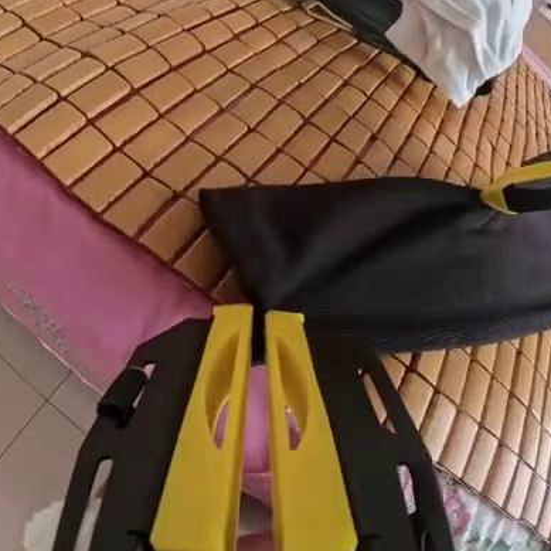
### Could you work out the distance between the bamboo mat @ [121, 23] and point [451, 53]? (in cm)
34.2 centimetres

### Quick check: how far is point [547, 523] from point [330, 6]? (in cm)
62.0 centimetres

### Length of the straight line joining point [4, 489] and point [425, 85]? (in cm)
98.3 centimetres

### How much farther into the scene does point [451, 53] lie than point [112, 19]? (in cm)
6.3 centimetres

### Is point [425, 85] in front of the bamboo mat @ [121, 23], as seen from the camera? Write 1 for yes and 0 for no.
0

